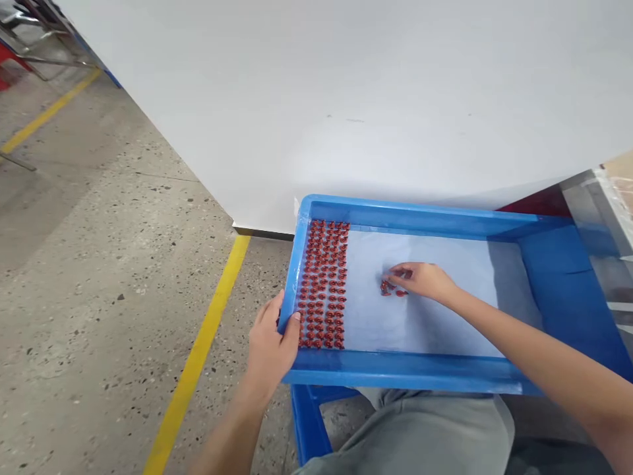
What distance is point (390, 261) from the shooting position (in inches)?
19.65

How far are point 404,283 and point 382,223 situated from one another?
0.200 m

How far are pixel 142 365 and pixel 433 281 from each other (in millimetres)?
1239

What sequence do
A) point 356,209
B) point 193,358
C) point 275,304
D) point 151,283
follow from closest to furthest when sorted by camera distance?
point 275,304 < point 356,209 < point 193,358 < point 151,283

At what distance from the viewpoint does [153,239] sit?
41.28 inches

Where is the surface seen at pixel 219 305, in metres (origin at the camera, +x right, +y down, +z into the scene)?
(-0.440, 0.410, 0.921)

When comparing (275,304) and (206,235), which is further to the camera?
(206,235)

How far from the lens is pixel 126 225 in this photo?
1096 mm

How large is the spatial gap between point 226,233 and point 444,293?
3.240 ft

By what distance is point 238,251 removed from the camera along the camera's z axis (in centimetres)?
101.2

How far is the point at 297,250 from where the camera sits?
383 millimetres

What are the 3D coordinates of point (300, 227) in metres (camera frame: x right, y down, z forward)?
(-0.030, -0.025, 0.395)

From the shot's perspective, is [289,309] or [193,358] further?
[193,358]

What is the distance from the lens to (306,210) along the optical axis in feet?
1.346

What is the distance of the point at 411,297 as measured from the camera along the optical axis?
470mm

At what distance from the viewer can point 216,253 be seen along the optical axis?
101.3 centimetres

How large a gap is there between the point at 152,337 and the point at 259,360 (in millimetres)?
975

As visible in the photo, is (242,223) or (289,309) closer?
(289,309)

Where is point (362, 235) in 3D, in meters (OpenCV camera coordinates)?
(0.115, -0.005, 0.518)

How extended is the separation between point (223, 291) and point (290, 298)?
746 mm

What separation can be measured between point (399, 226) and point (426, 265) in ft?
0.573

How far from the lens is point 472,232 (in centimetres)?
55.8

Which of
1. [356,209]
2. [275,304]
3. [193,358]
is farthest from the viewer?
[193,358]
